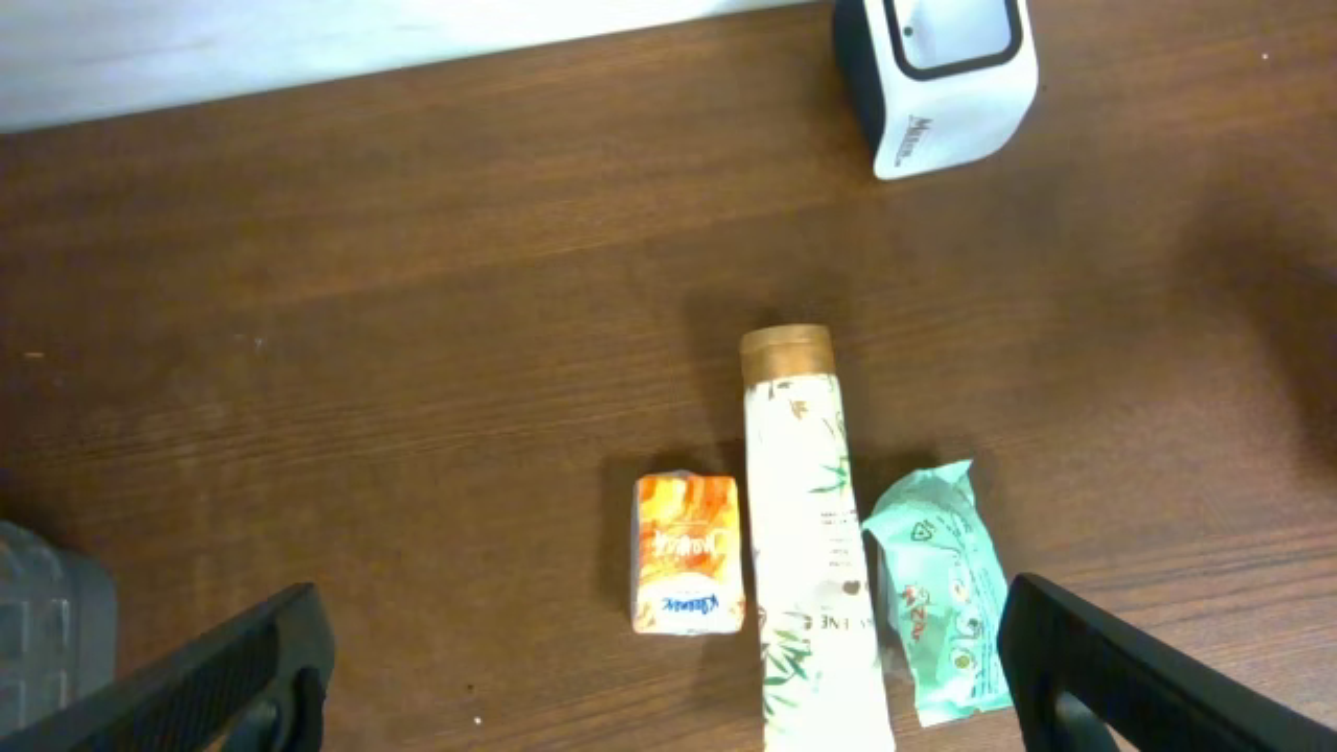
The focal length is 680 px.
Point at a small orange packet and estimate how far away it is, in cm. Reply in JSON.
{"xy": [690, 598], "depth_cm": 33.3}
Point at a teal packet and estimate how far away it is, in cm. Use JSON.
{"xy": [941, 592], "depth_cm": 31.3}
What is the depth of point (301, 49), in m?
0.412
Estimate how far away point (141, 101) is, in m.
0.423
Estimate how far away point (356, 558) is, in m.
0.359
